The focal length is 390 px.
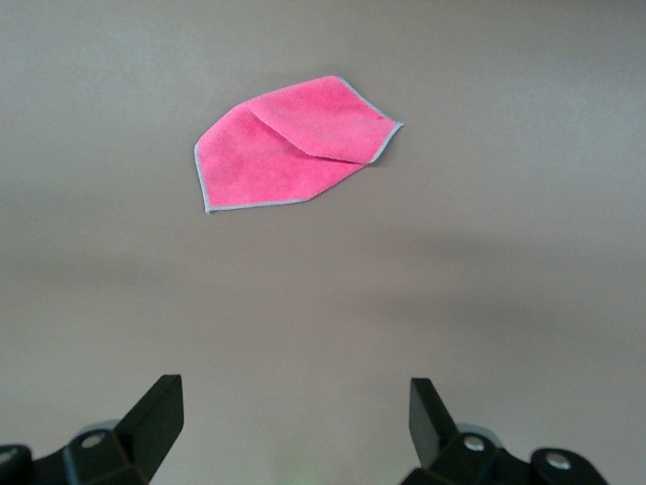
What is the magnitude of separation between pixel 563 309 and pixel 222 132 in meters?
0.528

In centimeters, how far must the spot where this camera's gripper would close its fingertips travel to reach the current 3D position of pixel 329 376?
43.6

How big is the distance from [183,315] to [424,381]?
0.490 meters

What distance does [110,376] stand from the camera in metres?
0.587

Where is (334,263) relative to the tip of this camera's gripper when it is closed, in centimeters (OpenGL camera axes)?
(2.3, 3.3, -38.0)

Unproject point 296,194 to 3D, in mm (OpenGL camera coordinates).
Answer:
(-39, 66, -524)

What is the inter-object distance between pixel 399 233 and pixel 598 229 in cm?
27.0

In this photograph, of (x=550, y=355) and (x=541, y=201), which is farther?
(x=550, y=355)

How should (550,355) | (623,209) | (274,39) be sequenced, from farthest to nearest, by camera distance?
(550,355), (623,209), (274,39)

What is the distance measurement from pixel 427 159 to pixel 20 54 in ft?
1.744

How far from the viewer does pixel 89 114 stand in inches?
19.76

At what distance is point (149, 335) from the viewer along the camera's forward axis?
571mm

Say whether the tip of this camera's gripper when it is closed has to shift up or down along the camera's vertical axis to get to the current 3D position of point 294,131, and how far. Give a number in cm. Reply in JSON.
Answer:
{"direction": "up", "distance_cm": 20.0}

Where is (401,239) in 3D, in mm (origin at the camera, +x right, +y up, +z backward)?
(103, 6, -535)

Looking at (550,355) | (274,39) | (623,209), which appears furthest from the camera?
(550,355)

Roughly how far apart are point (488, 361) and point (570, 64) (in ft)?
1.337

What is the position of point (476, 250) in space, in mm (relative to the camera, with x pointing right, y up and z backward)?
(208, -8, -537)

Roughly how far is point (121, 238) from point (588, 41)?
655 millimetres

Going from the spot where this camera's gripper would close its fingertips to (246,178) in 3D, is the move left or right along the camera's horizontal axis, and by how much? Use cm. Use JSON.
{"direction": "left", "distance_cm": 9.4}

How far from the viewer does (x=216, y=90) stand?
1.624 ft

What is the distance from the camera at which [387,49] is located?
0.482 metres

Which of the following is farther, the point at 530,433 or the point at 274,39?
the point at 530,433

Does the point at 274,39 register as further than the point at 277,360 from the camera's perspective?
No

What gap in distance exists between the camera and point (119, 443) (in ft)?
0.361

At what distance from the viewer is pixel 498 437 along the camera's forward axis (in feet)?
1.922

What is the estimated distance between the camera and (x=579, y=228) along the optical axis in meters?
0.526

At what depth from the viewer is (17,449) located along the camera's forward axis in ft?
0.336
